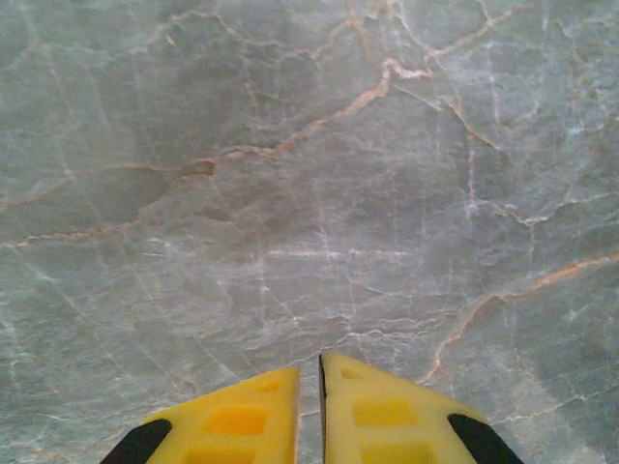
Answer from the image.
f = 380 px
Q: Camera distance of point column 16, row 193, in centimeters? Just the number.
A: 10
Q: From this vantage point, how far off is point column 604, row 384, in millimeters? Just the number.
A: 186
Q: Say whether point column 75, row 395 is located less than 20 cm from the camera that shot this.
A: yes
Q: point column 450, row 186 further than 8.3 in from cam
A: no
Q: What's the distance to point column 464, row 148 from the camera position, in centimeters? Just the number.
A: 12
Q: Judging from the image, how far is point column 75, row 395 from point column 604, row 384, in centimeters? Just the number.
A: 23
